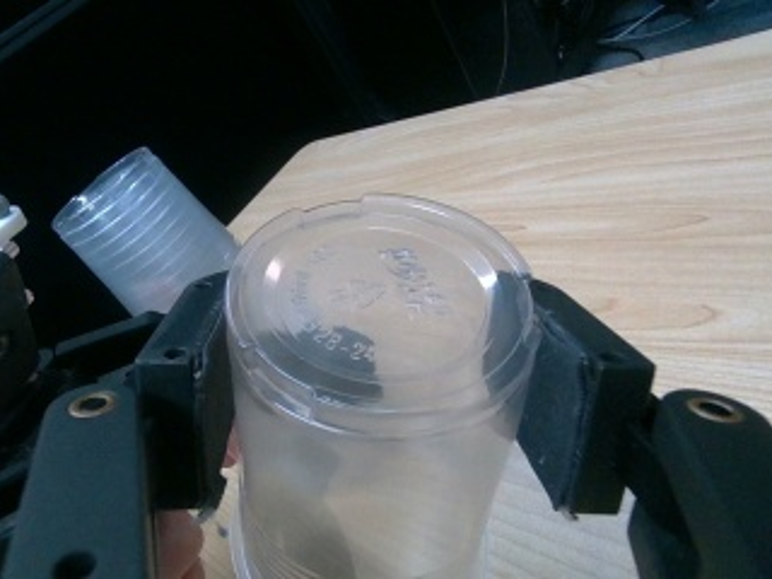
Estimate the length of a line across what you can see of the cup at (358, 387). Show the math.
True size ≈ 4.7 cm
Endpoints: (235, 387), (524, 387)
Size in pixels = 524 - 235 = 289 px
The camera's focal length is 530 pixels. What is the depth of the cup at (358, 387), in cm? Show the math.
Depth = focal length * true size / size in pixels = 530 * 4.7 / 289 = 8.6 cm
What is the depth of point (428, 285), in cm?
9.3
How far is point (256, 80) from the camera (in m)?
1.472
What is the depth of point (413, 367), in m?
0.082
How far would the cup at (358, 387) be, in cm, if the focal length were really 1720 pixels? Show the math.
Depth = focal length * true size / size in pixels = 1720 * 4.7 / 289 = 28.0 cm
